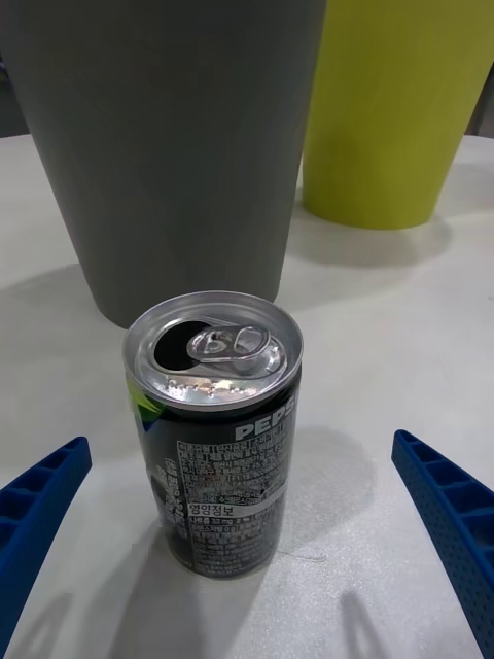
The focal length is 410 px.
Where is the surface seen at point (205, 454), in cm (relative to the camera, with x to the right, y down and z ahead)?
(-1.1, 3.4, 11.3)

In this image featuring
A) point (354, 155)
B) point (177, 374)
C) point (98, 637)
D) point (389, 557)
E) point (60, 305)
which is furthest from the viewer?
point (354, 155)

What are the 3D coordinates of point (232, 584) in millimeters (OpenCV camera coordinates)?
(-5, 102, 162)

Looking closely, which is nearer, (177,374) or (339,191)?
(177,374)

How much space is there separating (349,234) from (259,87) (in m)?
0.256

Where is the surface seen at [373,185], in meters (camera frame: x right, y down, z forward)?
(0.130, -0.149, 0.410)

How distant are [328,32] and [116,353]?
33.2cm

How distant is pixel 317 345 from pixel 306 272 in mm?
103

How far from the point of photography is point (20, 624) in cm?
15.1

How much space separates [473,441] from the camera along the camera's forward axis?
0.219 meters

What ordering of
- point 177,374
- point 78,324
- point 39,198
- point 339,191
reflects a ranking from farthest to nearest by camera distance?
point 39,198 > point 339,191 > point 78,324 > point 177,374

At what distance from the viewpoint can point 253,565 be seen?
0.532 ft

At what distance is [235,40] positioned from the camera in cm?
17.8

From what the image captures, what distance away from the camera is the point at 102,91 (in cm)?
18.3

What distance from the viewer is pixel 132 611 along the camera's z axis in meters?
0.154

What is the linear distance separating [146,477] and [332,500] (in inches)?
3.60

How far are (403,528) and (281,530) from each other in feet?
0.181

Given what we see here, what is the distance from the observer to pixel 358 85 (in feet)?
1.181

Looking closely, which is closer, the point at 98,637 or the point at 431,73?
the point at 98,637

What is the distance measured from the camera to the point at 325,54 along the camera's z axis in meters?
0.366

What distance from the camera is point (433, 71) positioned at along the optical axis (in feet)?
1.112

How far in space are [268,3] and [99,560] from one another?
0.824 ft

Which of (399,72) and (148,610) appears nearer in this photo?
(148,610)
